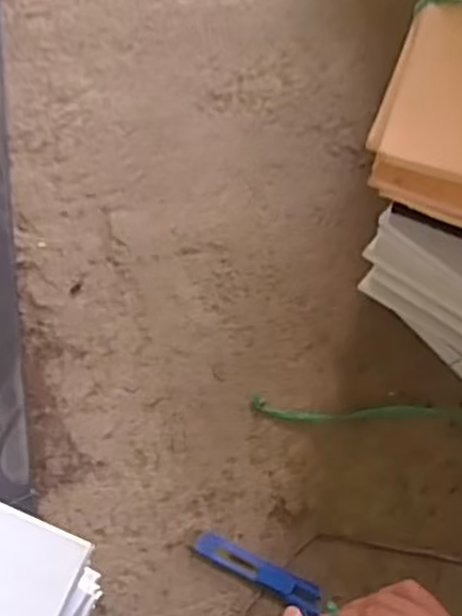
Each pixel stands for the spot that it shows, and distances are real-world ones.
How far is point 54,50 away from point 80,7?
0.063 metres

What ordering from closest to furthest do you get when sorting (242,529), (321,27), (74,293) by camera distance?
1. (242,529)
2. (74,293)
3. (321,27)

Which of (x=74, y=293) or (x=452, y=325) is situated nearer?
(x=452, y=325)

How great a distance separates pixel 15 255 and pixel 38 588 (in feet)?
1.275

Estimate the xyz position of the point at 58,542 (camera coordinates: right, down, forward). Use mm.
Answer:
(-123, 167, 509)

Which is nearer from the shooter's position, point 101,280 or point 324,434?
point 324,434

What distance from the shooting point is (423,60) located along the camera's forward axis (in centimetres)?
56.6

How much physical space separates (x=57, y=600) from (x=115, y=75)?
0.598m

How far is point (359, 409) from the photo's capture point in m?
0.719

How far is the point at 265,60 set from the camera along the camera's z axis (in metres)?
0.891

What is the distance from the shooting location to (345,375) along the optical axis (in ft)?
2.373

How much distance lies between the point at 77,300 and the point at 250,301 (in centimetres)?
17.5

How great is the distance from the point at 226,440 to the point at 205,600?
5.99 inches

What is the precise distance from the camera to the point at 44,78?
2.892 feet

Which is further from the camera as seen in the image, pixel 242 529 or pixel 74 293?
pixel 74 293

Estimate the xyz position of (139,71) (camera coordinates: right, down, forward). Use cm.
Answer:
(-10.1, -25.3, 88.6)

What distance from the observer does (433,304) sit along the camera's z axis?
68.4 cm

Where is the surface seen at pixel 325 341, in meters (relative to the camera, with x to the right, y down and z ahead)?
(0.094, 0.036, 0.737)

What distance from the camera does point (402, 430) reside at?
70.2 centimetres

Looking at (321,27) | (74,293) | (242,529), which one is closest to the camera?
(242,529)

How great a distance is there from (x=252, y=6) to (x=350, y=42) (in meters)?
0.120

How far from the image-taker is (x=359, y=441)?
0.699m

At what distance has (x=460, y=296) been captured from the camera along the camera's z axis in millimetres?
663
